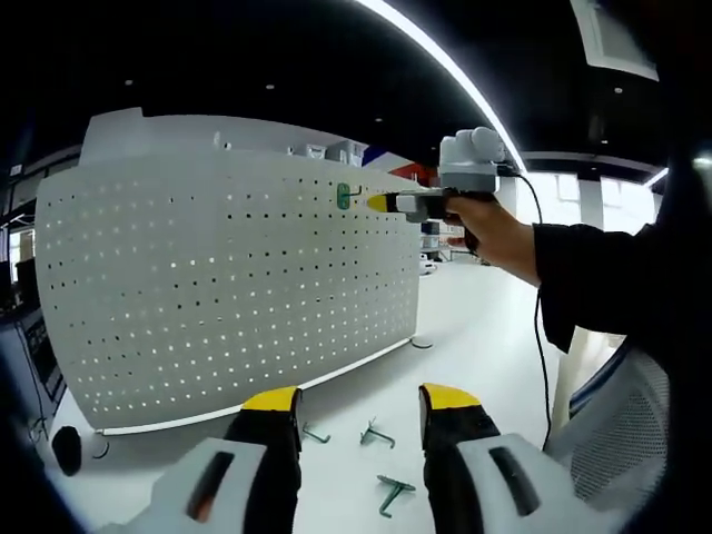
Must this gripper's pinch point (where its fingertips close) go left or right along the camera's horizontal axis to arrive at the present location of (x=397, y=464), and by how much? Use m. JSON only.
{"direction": "right", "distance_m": 0.049}

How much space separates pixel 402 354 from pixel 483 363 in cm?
17.9

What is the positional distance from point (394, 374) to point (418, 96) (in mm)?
3335

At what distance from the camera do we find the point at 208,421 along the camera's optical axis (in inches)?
9.74

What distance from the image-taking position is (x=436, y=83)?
6.812 ft

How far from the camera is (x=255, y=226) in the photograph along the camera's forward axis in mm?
280

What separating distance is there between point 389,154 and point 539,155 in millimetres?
3284

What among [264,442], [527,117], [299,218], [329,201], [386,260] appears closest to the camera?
[264,442]

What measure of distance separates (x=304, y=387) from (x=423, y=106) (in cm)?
360.6

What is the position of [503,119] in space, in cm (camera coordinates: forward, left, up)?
(261.8, -233.7, 253.6)

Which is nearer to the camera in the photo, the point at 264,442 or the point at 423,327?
the point at 264,442

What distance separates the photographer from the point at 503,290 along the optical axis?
0.977m

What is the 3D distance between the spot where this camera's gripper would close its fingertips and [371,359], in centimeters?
36.4

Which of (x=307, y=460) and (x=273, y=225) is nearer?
(x=307, y=460)

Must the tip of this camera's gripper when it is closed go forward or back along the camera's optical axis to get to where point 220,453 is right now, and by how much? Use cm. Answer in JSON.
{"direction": "back", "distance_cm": 7.8}

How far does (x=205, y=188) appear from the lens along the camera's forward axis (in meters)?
0.227

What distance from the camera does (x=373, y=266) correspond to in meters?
0.431

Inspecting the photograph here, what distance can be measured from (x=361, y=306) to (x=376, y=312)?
0.046 metres

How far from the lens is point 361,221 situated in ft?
1.301

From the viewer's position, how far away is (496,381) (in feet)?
1.148

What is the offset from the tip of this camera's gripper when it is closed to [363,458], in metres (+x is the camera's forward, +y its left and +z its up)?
(0.098, -0.008, -0.169)

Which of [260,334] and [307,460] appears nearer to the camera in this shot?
[307,460]

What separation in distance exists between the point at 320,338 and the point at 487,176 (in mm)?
335

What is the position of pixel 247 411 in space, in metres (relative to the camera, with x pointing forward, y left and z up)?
(0.077, 0.045, -0.054)

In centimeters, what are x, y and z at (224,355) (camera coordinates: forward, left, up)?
(27.1, 18.3, -10.7)

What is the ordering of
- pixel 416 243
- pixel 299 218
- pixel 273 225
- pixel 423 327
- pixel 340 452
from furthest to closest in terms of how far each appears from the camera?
pixel 423 327, pixel 416 243, pixel 299 218, pixel 273 225, pixel 340 452

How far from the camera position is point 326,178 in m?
0.338
